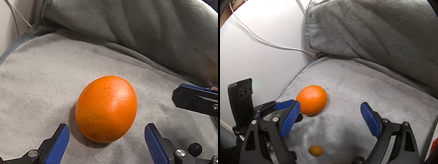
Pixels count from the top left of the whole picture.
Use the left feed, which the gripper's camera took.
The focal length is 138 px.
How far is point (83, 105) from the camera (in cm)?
12.6
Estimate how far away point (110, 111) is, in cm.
11.9
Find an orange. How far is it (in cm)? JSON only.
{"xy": [106, 108], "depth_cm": 11.8}
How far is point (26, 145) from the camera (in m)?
0.113
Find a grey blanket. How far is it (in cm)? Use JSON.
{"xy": [20, 102], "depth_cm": 13.8}
